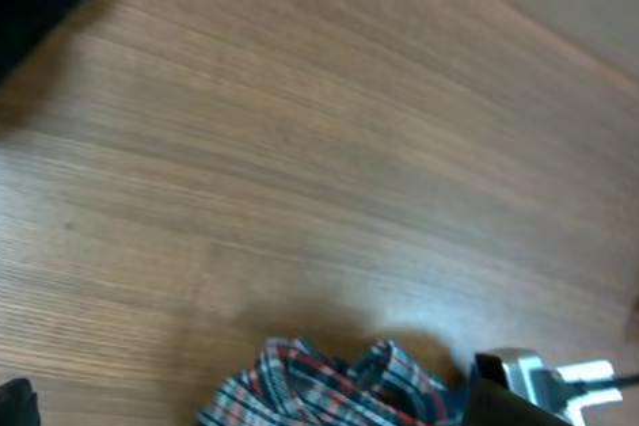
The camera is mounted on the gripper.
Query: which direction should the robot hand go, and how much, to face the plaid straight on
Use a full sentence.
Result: The planar move that aligns the end effector with the plaid is 1.9 centimeters right and 11.7 centimeters down.
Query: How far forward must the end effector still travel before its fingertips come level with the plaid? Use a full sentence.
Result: Looking down the gripper's axis, the fingertips are behind the plaid by 10.0 centimeters.
